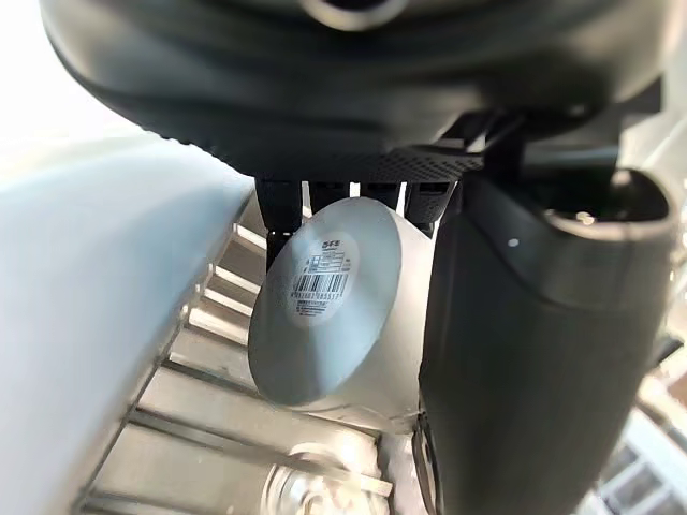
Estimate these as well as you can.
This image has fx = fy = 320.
the point at x=282, y=400 range from camera:
0.09 m
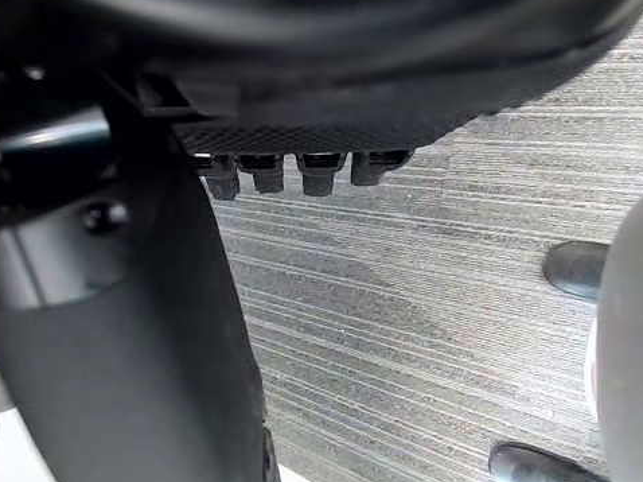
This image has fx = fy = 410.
the point at x=125, y=193 range from camera:
0.04 m
